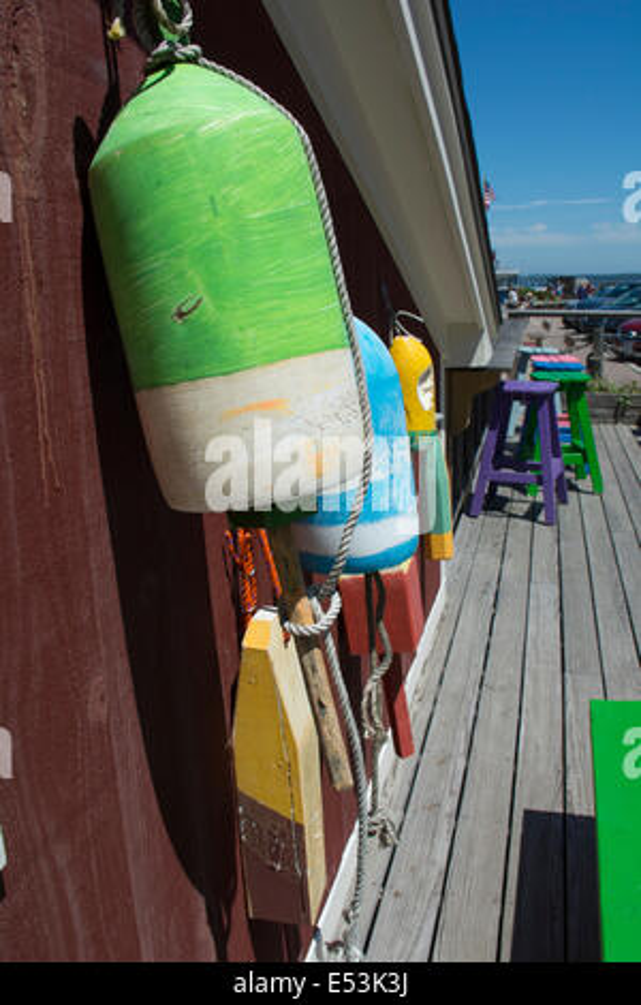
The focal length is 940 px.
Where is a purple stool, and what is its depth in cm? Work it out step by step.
Position in the image: (511, 465)
Endpoints: (526, 381), (545, 520)
Size in pixels = sqrt((545 - 526)^2 + (520 - 381)^2) = 140 px
Physical size ≈ 70.0 cm
Distance = focal length * physical size / size in pixels = 940 * 70.0 / 140 = 470.0 cm
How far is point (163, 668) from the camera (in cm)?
138.0
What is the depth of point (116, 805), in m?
1.30
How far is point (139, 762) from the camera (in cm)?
133.7
